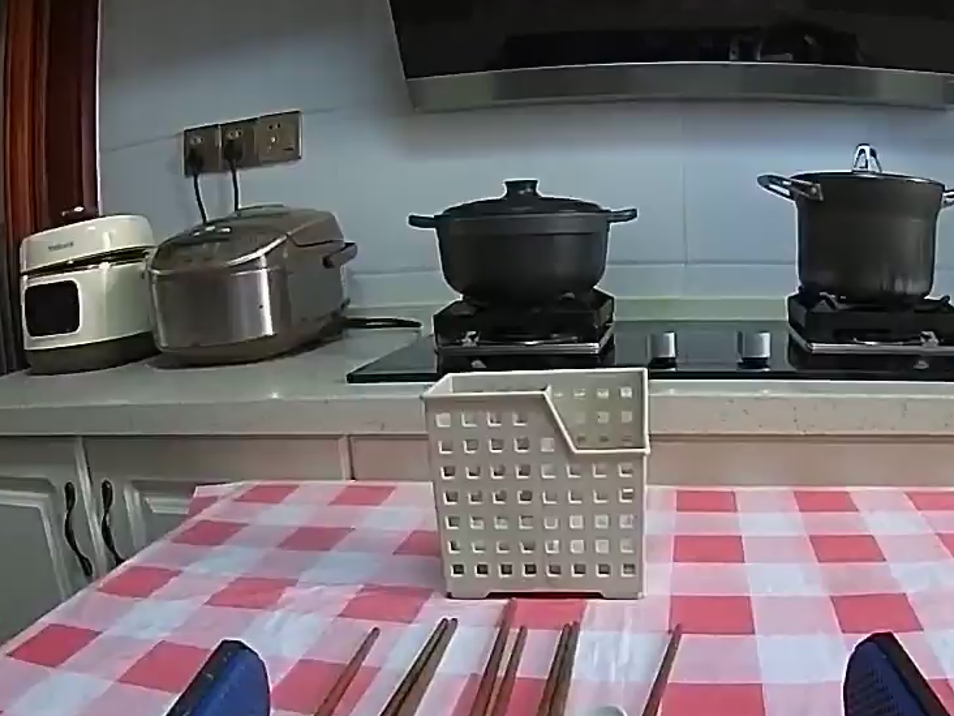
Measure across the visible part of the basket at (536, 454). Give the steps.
True size ≈ 14.3 cm
Edge pixels: (433, 487), (646, 483)
Size in the image = √((646 - 433)² + (487 - 483)²) = 213 px
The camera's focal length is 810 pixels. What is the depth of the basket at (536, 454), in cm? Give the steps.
Depth = focal length · true size / size in the image = 810 · 14.3 / 213 = 54.4 cm
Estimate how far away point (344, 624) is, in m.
0.529
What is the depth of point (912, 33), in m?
1.024
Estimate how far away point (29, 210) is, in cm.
133.2
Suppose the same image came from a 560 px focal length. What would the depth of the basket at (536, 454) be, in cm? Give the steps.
Depth = focal length · true size / size in the image = 560 · 14.3 / 213 = 37.6 cm
